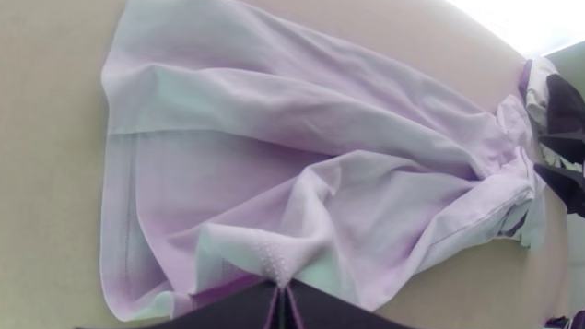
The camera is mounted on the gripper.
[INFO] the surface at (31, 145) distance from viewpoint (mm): 155
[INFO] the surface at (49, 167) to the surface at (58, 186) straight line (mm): 15
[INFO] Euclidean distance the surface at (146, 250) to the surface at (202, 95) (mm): 104
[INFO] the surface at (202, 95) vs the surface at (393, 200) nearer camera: surface at (202, 95)
